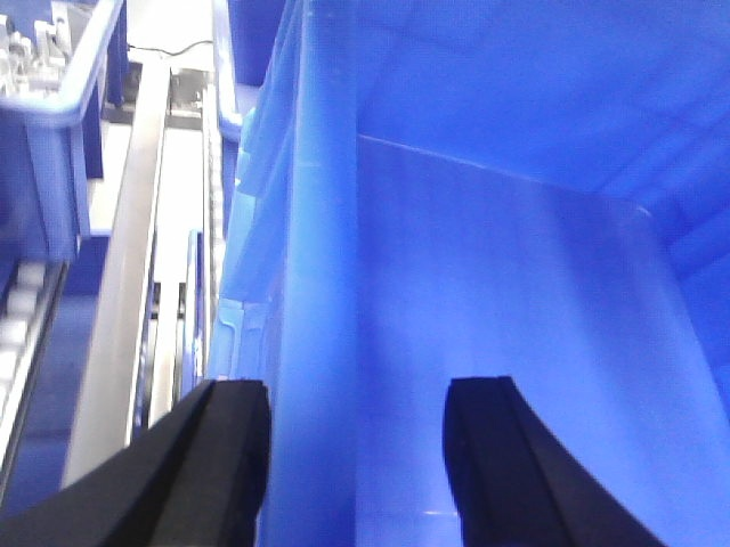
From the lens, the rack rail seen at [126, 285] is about 18.9 inches away.
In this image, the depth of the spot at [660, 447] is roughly 12.5 inches.
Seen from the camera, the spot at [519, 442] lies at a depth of 3.4 inches.
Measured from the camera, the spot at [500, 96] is 12.0 inches away.
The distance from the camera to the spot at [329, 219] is 5.5 inches.
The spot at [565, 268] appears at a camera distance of 14.3 inches.
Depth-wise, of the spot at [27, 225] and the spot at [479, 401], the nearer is the spot at [479, 401].
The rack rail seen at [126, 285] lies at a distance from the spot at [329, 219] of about 15.3 inches.
